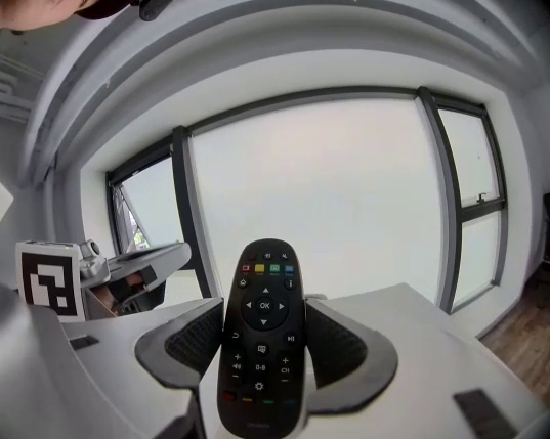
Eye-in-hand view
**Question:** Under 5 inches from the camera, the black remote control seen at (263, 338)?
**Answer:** Yes.

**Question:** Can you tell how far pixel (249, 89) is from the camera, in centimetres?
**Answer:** Roughly 66.0 centimetres from the viewpoint.

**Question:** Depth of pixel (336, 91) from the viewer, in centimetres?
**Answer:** It's about 72.7 centimetres away.

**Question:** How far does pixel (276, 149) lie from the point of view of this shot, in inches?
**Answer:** 33.4 inches from the camera.

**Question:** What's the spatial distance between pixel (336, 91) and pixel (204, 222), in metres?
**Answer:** That's roughly 1.118 metres.

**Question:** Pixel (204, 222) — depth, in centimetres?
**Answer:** Looks like 90.1 centimetres.

